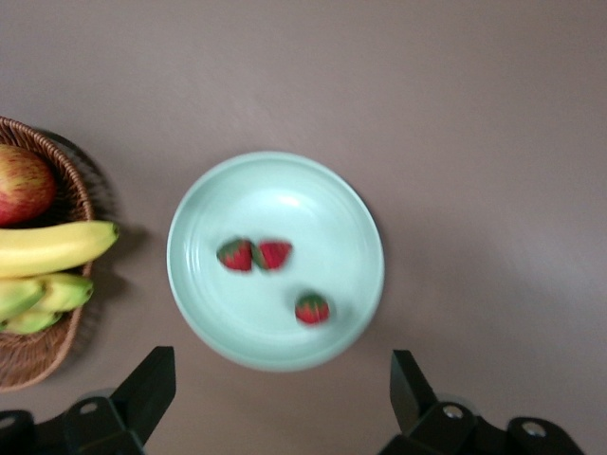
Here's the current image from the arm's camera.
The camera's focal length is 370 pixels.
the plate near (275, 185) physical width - 197 millimeters
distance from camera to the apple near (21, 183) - 305 millimeters
